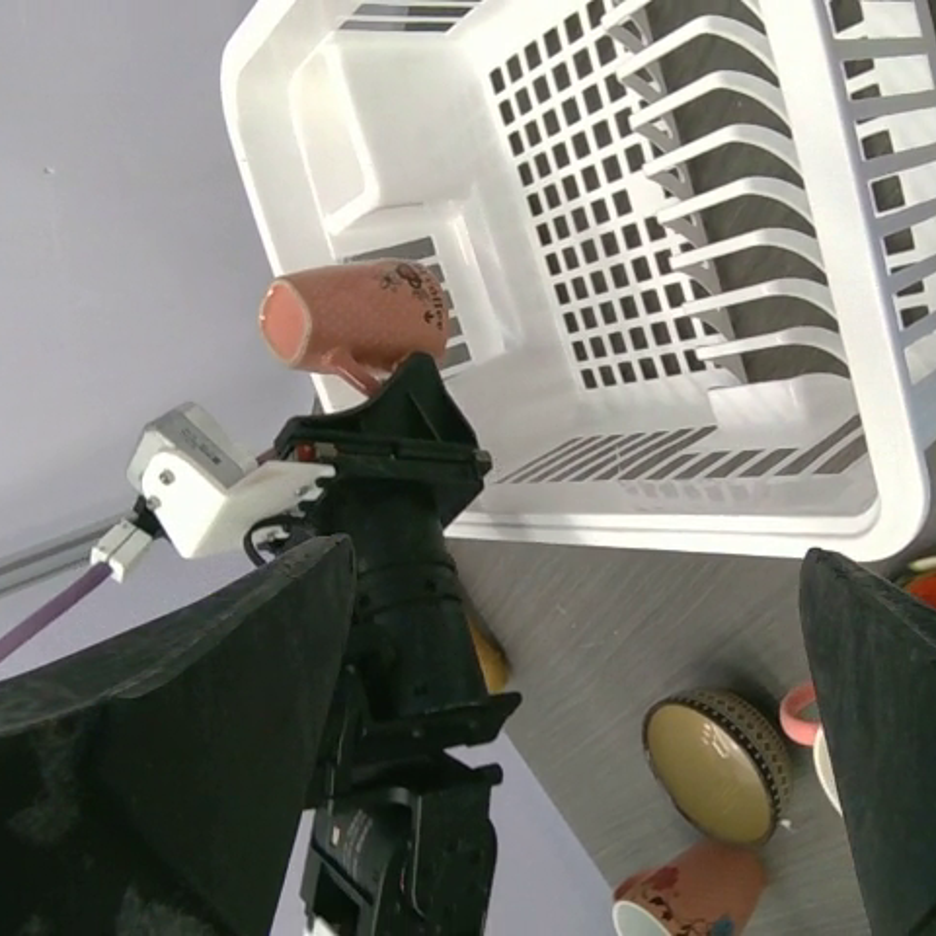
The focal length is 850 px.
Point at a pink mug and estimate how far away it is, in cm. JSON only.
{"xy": [689, 897], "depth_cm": 61.2}
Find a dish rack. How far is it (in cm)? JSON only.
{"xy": [677, 418], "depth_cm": 52.5}
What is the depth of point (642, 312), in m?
0.519
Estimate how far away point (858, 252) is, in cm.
25.8
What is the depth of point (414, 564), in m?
0.371
